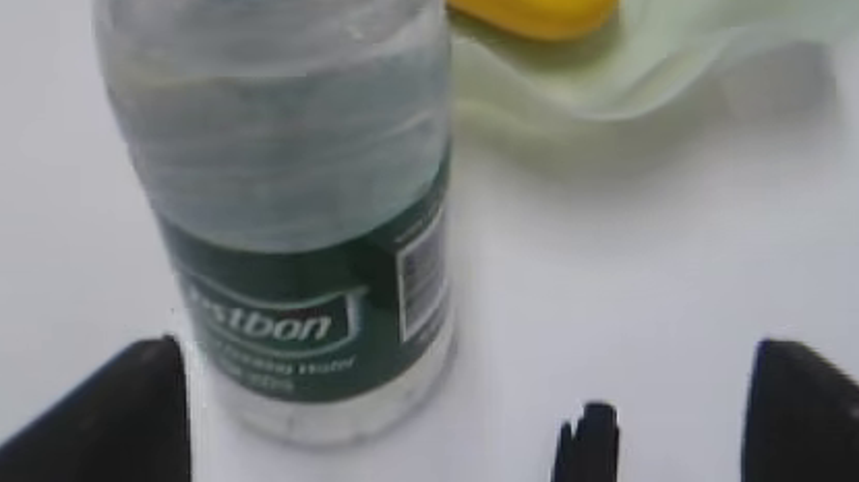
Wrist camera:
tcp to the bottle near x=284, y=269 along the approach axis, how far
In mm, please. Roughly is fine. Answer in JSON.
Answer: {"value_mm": 50}
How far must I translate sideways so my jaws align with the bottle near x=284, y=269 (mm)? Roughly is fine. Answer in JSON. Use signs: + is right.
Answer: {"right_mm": -30}
